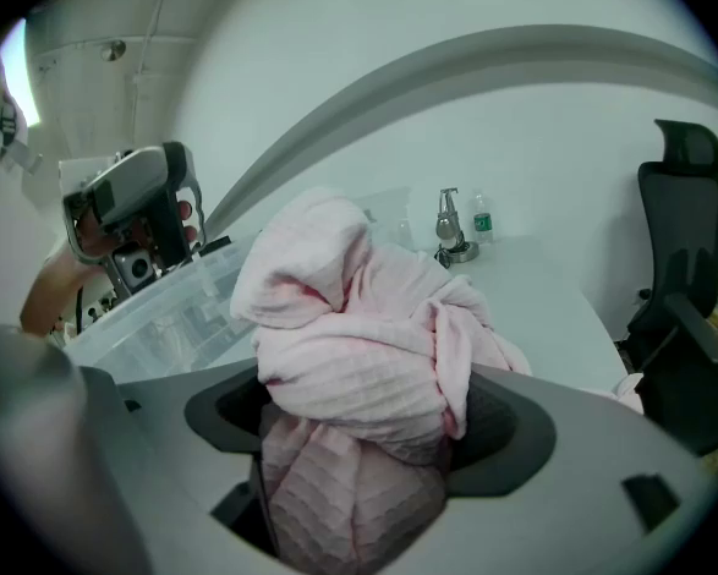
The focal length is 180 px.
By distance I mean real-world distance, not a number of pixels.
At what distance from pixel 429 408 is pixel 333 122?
1.036 m

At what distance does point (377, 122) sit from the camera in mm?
605

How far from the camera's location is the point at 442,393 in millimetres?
62

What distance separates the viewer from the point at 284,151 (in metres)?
0.859

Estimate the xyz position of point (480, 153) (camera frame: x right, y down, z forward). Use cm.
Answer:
(43.8, -47.9, 49.8)

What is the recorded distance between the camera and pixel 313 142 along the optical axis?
78.0 centimetres

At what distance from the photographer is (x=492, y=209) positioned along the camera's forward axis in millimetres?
582

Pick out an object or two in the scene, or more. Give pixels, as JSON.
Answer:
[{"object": "garment", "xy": [355, 321]}, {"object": "basket", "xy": [158, 321]}]

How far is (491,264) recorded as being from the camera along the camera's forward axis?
0.502 meters

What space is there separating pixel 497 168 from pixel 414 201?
1.161ft

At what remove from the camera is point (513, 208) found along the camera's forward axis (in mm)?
536

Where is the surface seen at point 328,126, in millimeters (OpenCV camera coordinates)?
(-152, -768, 703)

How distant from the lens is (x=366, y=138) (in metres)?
0.664

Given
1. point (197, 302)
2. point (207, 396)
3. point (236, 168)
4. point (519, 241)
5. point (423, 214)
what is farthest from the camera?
point (236, 168)

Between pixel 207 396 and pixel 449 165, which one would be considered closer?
pixel 207 396

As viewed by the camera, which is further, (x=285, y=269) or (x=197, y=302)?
(x=197, y=302)

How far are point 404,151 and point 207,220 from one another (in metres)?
1.999

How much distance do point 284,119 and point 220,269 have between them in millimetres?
748
